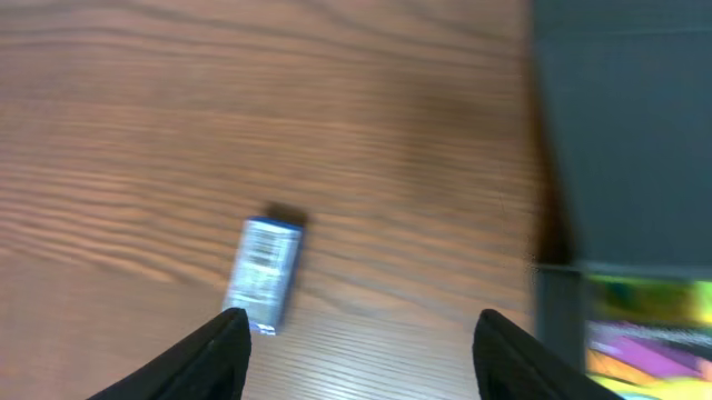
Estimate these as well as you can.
For this image, determine the depth of the container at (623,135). Give it in mm. No need to be exact. 203
how much do we shift the wrist sideways to center the fingers on the container
Give it in mm. No need to be exact. Count right as positive. 151
What distance lies between the small blue-grey packet and the tips of the gripper, in mm? No need to be exact. 169
